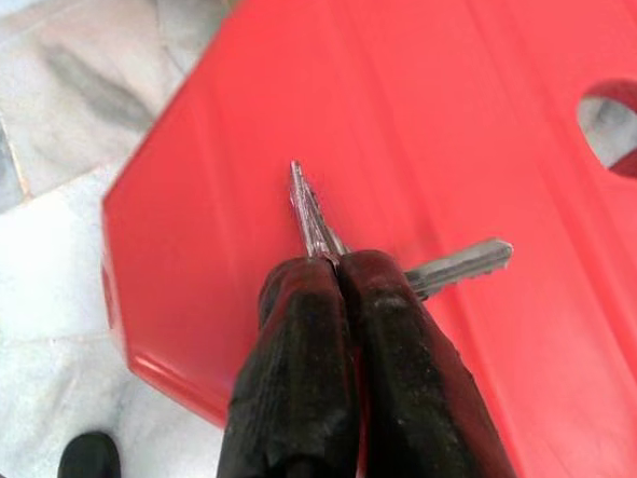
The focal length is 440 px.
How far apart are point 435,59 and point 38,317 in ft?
1.94

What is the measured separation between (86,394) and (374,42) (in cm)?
55.6

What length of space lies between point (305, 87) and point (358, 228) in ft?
0.15

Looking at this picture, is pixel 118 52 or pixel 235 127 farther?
pixel 118 52

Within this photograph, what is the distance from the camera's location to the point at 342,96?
0.13 meters

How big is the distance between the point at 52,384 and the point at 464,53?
595 millimetres

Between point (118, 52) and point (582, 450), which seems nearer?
point (582, 450)

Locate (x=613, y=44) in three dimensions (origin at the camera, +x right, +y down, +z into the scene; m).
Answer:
(0.090, -0.059, 0.131)

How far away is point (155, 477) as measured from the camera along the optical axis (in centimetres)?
51.1

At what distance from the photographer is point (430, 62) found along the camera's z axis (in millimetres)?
132

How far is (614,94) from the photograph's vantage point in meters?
0.13

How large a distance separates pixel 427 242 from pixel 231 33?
0.09m

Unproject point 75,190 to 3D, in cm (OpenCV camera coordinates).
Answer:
(-32.5, -6.5, 58.4)

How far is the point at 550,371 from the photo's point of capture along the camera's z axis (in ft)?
0.36

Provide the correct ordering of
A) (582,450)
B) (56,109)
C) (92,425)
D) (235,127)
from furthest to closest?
(56,109), (92,425), (235,127), (582,450)

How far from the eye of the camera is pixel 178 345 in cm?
11.7

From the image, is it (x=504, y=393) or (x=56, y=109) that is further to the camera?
(x=56, y=109)

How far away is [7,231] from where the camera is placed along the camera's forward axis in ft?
1.90

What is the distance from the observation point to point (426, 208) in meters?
0.12

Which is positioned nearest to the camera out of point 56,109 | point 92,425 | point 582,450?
point 582,450

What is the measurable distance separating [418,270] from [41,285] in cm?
58.9

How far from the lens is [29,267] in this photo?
565 mm

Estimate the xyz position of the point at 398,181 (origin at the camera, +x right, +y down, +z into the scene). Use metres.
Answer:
(0.022, -0.016, 0.123)
